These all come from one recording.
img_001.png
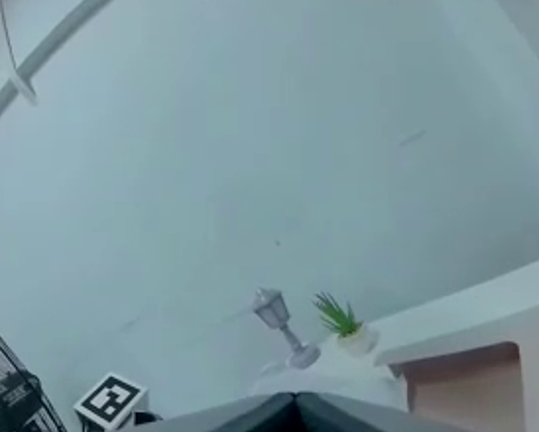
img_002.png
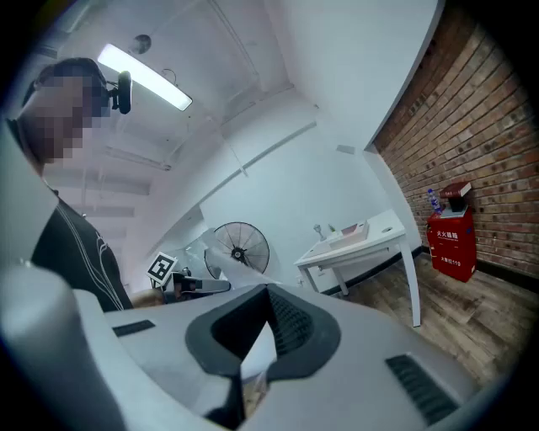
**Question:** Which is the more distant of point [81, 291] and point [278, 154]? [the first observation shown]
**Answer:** Point [81, 291].

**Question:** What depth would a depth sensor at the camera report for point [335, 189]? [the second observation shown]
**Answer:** Approx. 139.1 centimeters.

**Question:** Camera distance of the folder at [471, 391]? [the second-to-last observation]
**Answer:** Approx. 24.2 centimeters.

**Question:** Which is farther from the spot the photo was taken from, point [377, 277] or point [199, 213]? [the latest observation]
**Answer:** Point [199, 213].

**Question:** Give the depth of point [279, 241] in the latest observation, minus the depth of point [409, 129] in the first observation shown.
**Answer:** 85.9 centimeters.

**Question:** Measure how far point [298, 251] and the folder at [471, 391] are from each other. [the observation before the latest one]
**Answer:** Approx. 56.5 centimeters.

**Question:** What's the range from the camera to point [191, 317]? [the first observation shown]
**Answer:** Approx. 83.9 centimeters.

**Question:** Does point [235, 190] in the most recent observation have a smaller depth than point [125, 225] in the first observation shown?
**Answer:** No.

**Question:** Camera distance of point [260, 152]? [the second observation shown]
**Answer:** Approx. 163.1 centimeters.

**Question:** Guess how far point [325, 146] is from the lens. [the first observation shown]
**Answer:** Approx. 76.9 centimeters.

